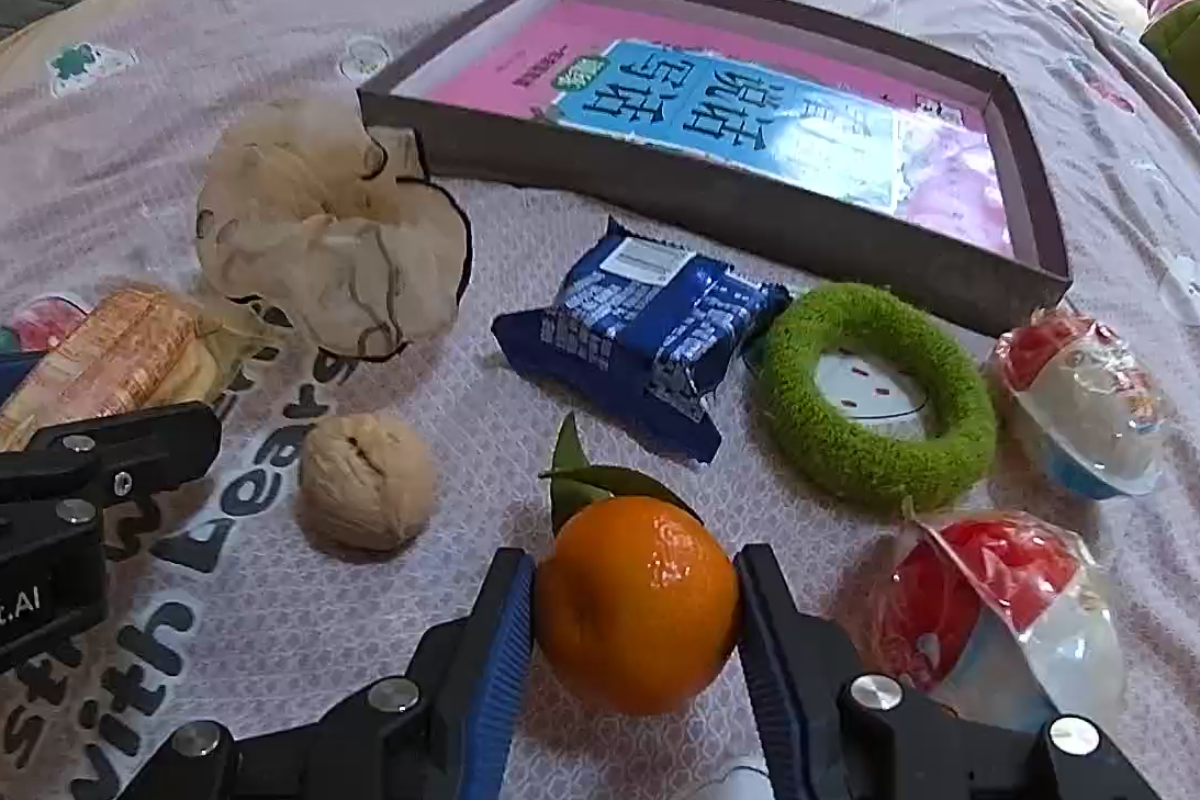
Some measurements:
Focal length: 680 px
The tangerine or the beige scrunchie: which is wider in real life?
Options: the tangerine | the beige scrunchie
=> the beige scrunchie
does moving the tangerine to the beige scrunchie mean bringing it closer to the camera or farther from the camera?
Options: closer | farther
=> farther
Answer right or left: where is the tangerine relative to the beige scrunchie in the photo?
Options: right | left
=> right
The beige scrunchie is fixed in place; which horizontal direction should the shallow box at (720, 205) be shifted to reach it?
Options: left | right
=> left
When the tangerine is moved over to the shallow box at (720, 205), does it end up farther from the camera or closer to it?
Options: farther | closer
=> farther
